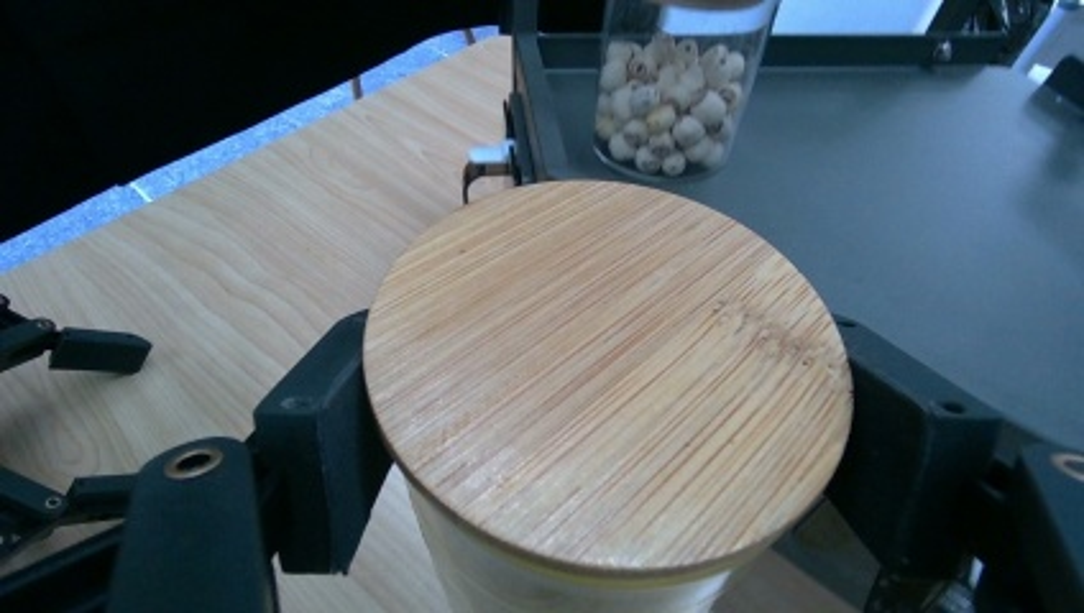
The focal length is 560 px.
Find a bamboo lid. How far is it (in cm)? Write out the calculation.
Location: (607, 376)
Opposite edges: (366, 378), (850, 378)
Size in pixels = 850 - 366 = 484 px
True size ≈ 5.4 cm
Depth = focal length · true size / size in pixels = 560 · 5.4 / 484 = 6.2 cm
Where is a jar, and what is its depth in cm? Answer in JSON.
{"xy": [683, 44], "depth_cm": 19.4}
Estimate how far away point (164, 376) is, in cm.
31.6
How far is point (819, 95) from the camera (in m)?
0.295
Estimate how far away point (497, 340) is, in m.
0.064
